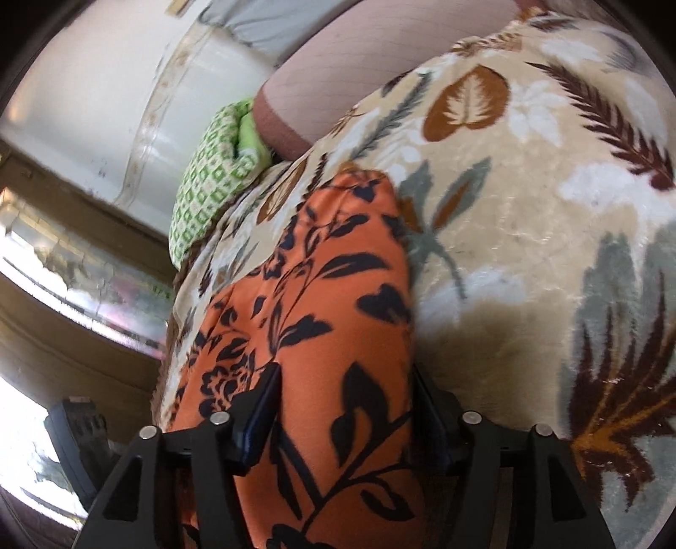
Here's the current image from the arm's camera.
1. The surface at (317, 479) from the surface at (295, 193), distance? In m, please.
around 0.413 m
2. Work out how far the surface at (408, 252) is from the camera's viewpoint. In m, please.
around 0.176 m
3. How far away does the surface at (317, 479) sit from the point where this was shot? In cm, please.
around 7.1 cm
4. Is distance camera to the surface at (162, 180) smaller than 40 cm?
nope
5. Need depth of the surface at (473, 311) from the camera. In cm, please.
around 12.0 cm
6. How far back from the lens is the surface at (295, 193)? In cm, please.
around 40.4 cm
